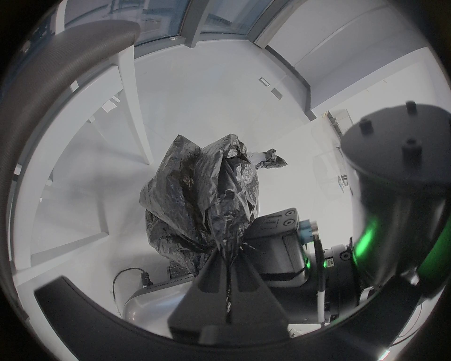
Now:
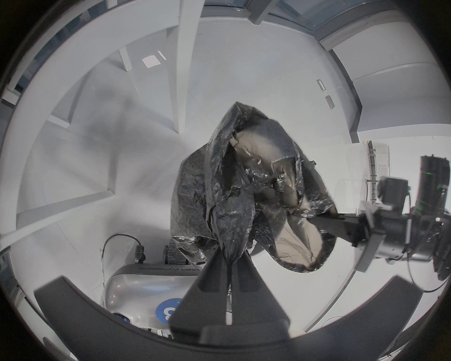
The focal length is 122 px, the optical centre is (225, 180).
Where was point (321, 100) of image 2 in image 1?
[268, 95]
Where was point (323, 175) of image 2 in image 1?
[292, 158]
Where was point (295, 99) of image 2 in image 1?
[242, 102]
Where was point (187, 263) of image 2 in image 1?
[190, 272]
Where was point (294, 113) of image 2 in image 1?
[245, 115]
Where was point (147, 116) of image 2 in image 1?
[119, 157]
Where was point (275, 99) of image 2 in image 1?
[225, 109]
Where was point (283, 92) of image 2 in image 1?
[230, 101]
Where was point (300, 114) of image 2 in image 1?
[252, 114]
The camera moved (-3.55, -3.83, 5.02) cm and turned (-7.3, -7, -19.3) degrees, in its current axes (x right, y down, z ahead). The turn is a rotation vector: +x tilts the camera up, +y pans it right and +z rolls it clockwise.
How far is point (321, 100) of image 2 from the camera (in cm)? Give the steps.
In image 1: (268, 95)
Lens distortion: too large to triangulate
Depth ≈ 69.4 cm
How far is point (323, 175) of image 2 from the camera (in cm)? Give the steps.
In image 1: (292, 158)
Lens distortion: too large to triangulate
Depth ≈ 69.6 cm
